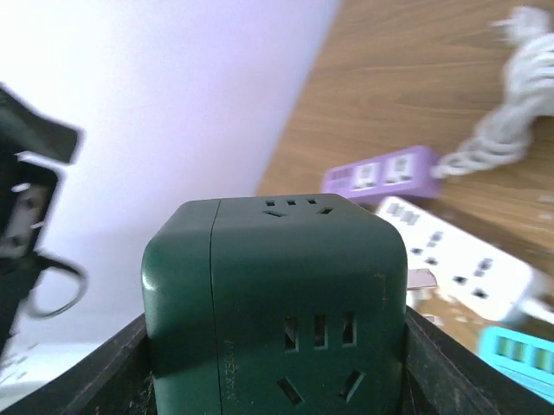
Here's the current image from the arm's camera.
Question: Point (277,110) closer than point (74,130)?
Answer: no

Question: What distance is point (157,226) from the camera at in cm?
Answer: 70.9 cm

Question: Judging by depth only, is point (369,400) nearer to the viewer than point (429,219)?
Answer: yes

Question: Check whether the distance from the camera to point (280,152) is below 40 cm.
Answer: no

